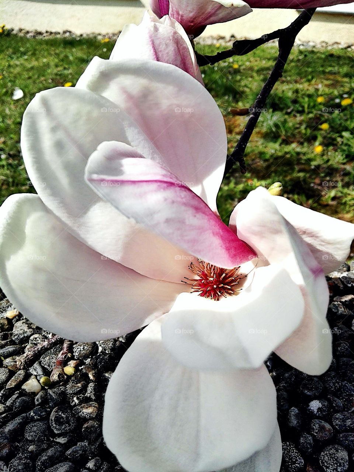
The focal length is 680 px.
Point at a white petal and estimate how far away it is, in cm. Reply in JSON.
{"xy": [66, 184], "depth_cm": 23.7}
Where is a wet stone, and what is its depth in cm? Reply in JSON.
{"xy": [62, 420], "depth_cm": 33.4}
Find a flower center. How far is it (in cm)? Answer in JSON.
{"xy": [214, 280], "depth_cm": 28.9}
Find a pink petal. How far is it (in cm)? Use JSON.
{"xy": [302, 272], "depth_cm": 21.0}
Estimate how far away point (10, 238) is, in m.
0.240
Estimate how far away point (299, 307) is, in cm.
20.6
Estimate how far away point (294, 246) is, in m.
0.210
